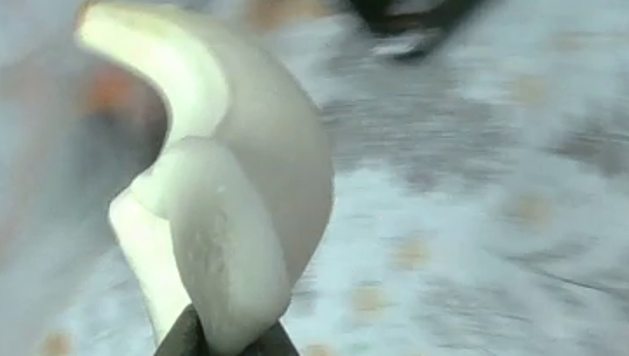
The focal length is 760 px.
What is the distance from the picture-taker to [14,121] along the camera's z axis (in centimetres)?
61.1

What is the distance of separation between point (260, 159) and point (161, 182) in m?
0.02

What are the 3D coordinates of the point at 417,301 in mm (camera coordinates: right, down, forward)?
(51, 62, 384)

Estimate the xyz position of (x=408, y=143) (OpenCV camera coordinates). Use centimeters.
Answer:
(4.8, -1.7, 40.5)

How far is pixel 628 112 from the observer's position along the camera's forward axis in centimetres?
34.9

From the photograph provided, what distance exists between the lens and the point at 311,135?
0.16 meters

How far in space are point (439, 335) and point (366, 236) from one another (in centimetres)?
6.6

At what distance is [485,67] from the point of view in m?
0.39

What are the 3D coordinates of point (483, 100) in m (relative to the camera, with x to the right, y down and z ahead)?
(0.082, -0.038, 0.386)

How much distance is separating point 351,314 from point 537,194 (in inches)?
4.45

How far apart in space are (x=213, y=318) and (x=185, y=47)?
64mm

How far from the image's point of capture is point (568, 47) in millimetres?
369

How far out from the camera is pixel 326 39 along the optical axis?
17.65 inches

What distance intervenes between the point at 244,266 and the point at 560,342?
9.99 inches

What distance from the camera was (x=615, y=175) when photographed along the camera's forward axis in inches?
13.61

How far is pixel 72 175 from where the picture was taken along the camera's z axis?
554 millimetres

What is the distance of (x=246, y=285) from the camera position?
0.13m
